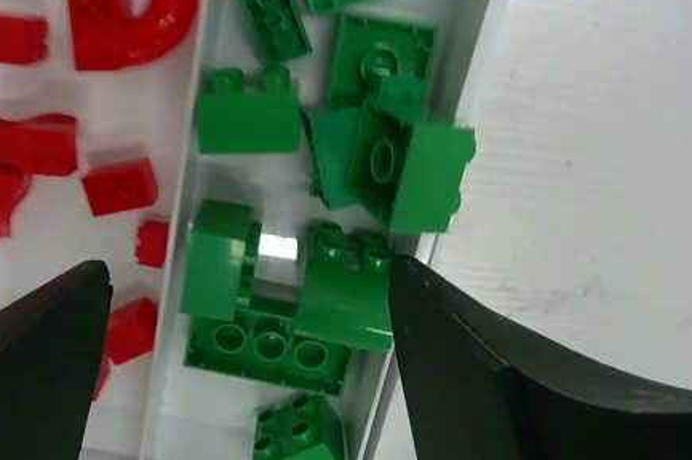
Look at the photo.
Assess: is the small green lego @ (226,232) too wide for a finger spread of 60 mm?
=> No.
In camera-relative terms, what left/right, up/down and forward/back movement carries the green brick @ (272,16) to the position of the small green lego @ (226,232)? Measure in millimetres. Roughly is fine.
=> Left 15 mm, down 70 mm, forward 9 mm.
